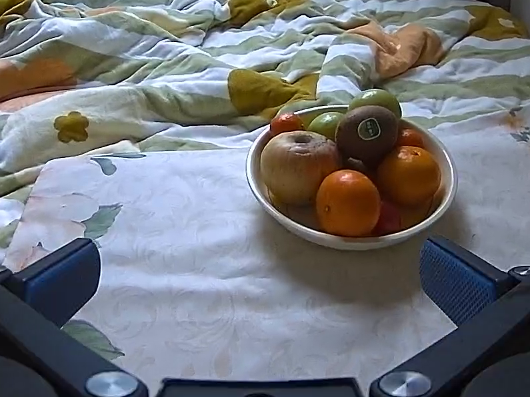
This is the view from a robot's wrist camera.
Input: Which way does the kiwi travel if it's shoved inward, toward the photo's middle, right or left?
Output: Left
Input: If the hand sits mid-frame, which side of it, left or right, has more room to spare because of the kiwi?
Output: Left
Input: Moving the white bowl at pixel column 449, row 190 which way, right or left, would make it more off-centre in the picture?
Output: Right
